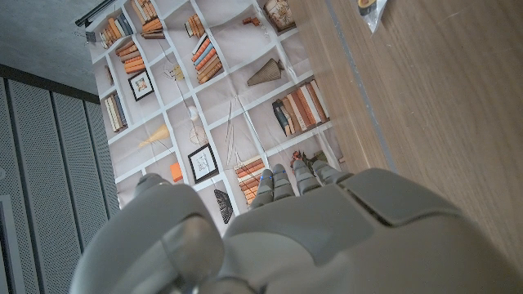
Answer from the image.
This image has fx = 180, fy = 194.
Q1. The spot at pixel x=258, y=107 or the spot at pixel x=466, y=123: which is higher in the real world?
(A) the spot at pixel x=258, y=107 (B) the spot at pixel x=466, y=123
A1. A

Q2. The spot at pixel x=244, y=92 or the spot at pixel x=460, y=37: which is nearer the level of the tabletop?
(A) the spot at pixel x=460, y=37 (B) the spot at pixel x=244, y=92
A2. A

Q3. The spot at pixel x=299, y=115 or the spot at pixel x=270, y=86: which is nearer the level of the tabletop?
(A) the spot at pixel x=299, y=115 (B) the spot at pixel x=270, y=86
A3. A

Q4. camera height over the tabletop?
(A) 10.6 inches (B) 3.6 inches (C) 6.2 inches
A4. C

